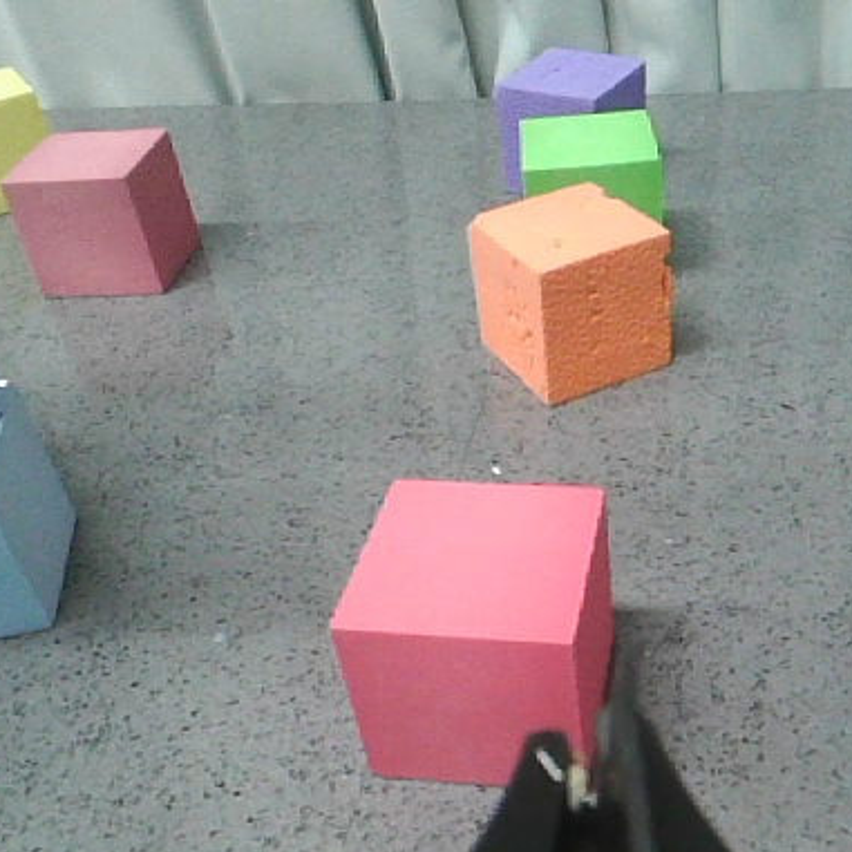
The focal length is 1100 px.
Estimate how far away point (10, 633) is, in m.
0.362
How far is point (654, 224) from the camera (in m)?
0.432
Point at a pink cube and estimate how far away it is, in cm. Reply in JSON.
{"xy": [472, 627], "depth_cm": 27.0}
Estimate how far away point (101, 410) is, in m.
0.467
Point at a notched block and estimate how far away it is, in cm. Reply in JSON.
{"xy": [571, 269], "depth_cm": 41.4}
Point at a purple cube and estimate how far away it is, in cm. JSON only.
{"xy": [566, 79], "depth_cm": 57.5}
